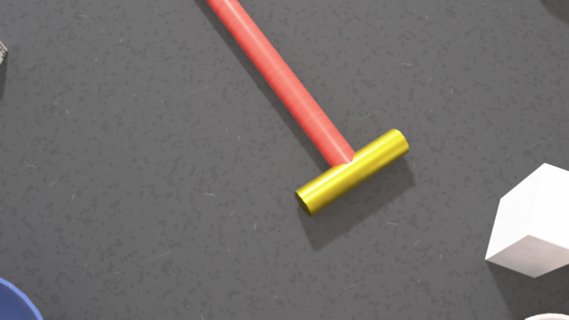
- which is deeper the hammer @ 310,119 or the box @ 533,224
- The hammer
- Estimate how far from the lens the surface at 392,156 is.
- 0.527m
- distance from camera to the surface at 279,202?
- 0.531m
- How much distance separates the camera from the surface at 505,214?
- 0.503m
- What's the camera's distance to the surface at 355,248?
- 0.517m
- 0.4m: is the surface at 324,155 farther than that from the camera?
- Yes
